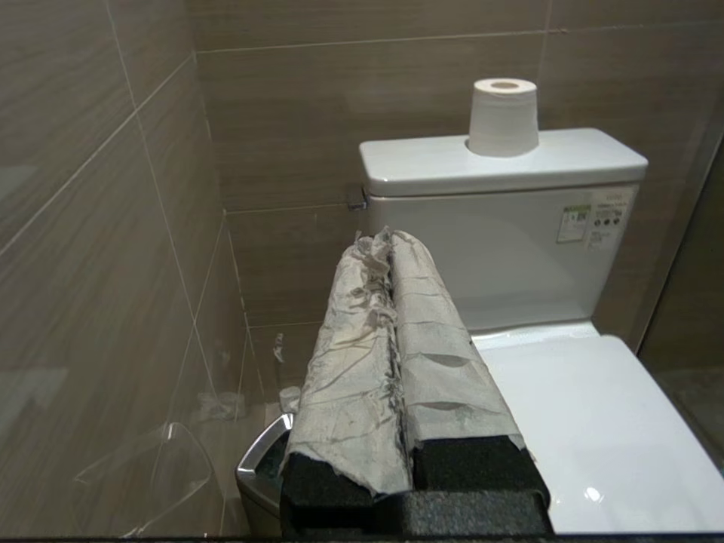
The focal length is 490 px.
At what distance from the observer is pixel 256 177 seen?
108.2cm

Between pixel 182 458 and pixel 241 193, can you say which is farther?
pixel 241 193

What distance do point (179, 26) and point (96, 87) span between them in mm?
419

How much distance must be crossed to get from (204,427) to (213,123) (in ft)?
2.018

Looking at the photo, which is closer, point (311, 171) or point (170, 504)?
point (170, 504)

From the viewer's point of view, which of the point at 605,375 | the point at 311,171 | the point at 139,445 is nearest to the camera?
the point at 139,445

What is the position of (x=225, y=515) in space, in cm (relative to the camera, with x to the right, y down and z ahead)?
(-23.0, 40.7, 79.2)

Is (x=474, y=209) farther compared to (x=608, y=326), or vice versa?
(x=608, y=326)

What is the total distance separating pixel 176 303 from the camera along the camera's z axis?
2.263 feet

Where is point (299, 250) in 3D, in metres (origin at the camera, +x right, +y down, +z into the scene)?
(-0.157, -0.051, 1.179)

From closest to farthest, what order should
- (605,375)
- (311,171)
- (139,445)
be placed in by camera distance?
(139,445) → (605,375) → (311,171)

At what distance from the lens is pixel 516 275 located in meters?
0.876

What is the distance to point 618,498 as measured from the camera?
0.609 m

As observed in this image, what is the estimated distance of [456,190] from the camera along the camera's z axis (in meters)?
0.786

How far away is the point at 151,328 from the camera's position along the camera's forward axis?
58.6cm

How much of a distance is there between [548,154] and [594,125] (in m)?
0.295

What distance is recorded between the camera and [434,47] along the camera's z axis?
3.188 feet

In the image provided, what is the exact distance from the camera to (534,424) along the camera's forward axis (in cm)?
71.2

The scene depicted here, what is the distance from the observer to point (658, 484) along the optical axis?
0.627 meters

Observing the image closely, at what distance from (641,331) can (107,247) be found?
1332 millimetres

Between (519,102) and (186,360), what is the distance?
2.166ft

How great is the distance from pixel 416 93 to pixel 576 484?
76.1 cm

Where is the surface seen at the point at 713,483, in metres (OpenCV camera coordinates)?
(0.443, 0.269, 0.633)
